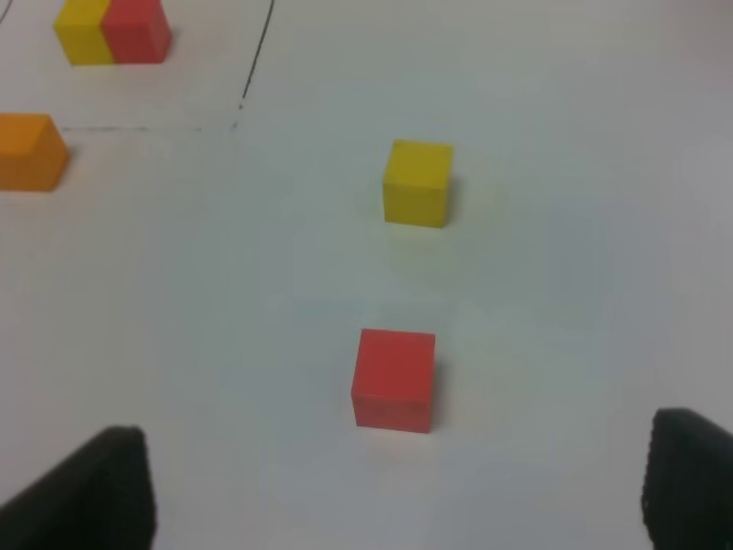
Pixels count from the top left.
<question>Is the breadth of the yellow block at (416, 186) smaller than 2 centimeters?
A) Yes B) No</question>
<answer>B)</answer>
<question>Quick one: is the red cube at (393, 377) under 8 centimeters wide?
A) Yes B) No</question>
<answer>A)</answer>
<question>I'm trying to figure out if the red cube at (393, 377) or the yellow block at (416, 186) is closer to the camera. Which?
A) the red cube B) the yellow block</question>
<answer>A)</answer>
